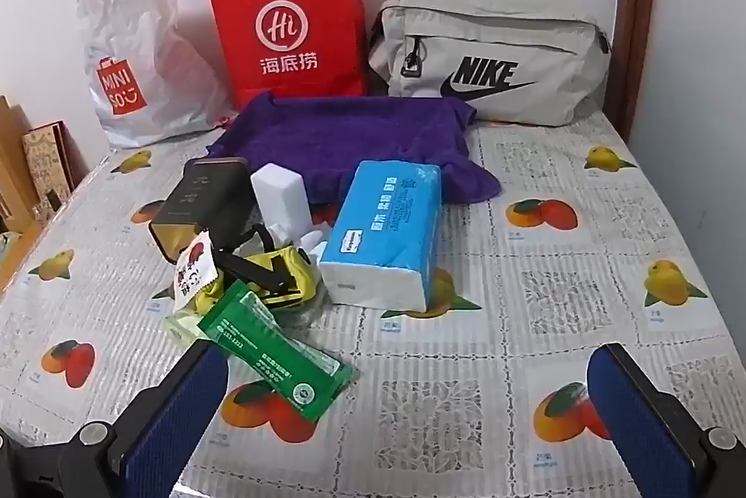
### In terms of distance to the camera, which is greater: the blue tissue pack at (378, 259) or the white bag at (152, 90)?
That would be the white bag.

### open gripper how much for the blue tissue pack at (378, 259)?
I'd estimate 9.1 centimetres.

### Work out which of the purple towel at (317, 137) and the green packet at (240, 324) is closer to the camera.
The green packet is closer to the camera.

